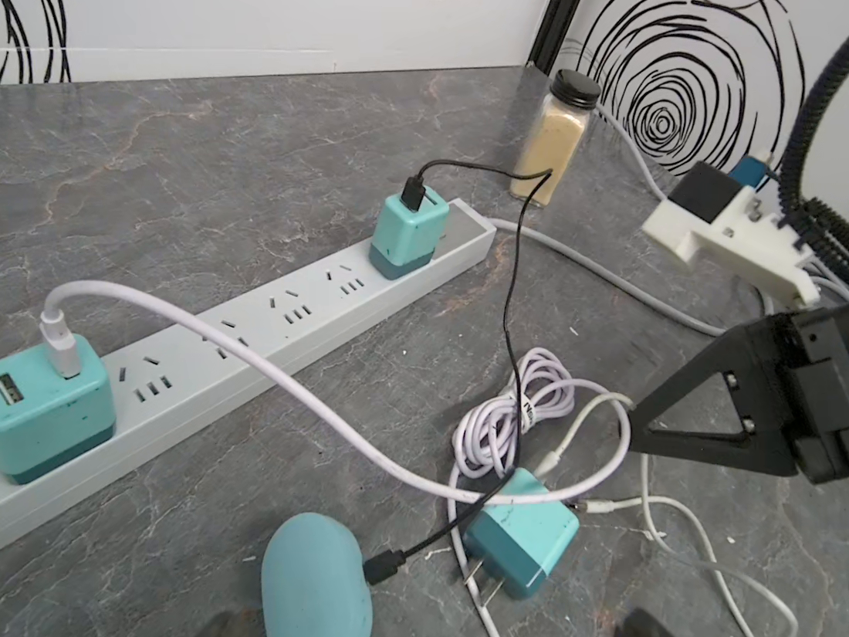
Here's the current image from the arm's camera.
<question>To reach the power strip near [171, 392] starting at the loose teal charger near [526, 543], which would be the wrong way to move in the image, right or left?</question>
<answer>Right</answer>
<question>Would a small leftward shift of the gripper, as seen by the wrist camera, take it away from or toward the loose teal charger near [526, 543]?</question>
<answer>Away from</answer>
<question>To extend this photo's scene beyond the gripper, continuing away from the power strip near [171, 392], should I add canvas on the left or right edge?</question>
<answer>Right</answer>
